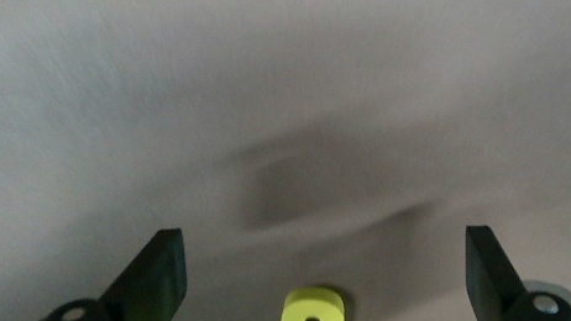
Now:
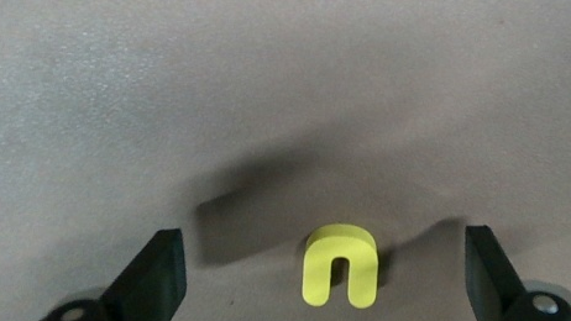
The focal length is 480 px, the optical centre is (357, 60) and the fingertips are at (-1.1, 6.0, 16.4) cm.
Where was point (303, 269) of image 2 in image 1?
out of view
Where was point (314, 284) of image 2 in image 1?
out of view
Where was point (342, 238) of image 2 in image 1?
[314, 301]
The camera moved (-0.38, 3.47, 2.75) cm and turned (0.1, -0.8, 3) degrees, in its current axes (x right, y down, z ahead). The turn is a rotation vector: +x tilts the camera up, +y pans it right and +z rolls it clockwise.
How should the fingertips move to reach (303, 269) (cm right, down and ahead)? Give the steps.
Same point in image 1: out of view, so can't triangulate
Depth by eye ≈ 14.8 cm
Right of the camera = (x - centre x) × depth / focal length = (303 - 357) × 14.8 / 480 = -1.7 cm
Down from the camera = (y - centre y) × depth / focal length = (269 - 60) × 14.8 / 480 = 6.4 cm
From the fingertips = (right, down, depth) - fingertips = (-1.7, 6.4, 14.8) - (-1.1, 6.0, 16.4) = (-0.6, 0.4, -1.6) cm
Would closing now pinch that exact spot? yes
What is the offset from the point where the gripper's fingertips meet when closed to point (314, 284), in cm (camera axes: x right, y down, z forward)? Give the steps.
Same point in image 1: out of view, so can't triangulate
Depth by eye ≈ 14.9 cm
Right of the camera = (x - centre x) × depth / focal length = (314 - 357) × 14.9 / 480 = -1.3 cm
Down from the camera = (y - centre y) × depth / focal length = (284 - 60) × 14.9 / 480 = 7.0 cm
From the fingertips = (right, down, depth) - fingertips = (-1.3, 7.0, 14.9) - (-1.1, 6.0, 16.4) = (-0.2, 1.0, -1.5) cm
Would closing now pinch that exact spot? yes
